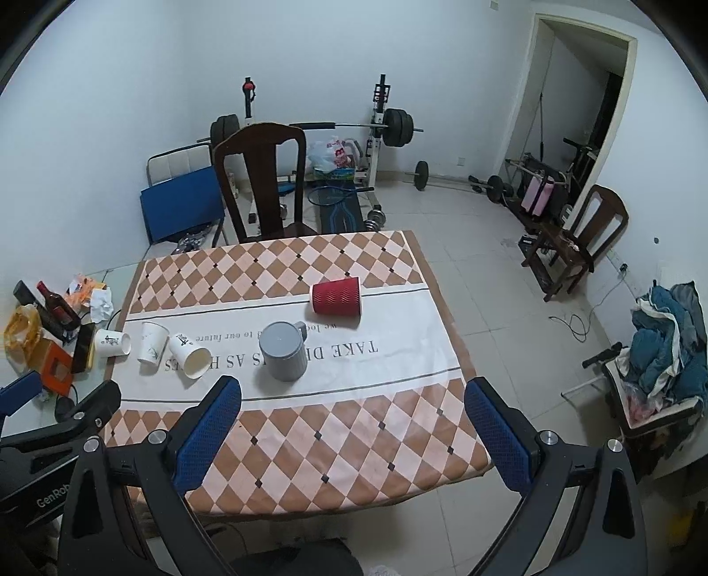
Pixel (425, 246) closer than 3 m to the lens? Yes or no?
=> yes
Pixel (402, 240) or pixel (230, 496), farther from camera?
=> pixel (402, 240)
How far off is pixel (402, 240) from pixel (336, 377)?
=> about 0.492 m
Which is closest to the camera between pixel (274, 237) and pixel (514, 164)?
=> pixel (274, 237)
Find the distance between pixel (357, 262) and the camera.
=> about 0.761 m
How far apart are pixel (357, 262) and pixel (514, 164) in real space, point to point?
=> about 2.789 m
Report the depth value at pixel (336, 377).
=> about 0.551 m
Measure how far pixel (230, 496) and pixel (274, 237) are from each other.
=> about 1.187 m
